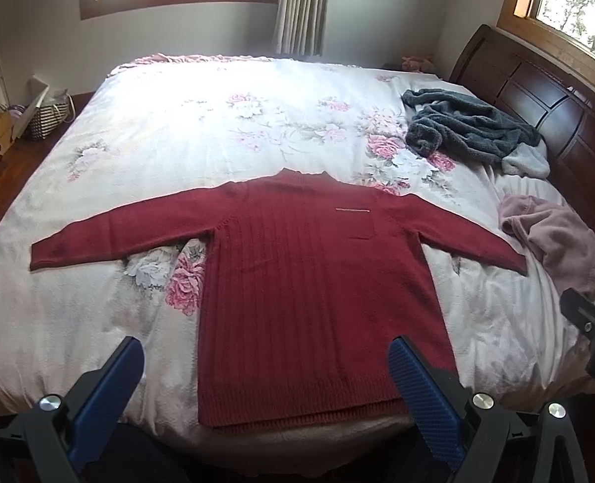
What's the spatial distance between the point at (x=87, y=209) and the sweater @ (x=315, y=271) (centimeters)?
54.8 cm or so.

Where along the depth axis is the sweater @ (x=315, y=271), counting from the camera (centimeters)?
The sweater @ (x=315, y=271) sits about 59.8 cm away.

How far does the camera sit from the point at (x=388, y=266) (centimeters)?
Close to 63.1 cm.

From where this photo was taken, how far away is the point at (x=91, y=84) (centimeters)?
167.8 cm.

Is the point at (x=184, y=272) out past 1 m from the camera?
no

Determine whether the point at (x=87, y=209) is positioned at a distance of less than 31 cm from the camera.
no

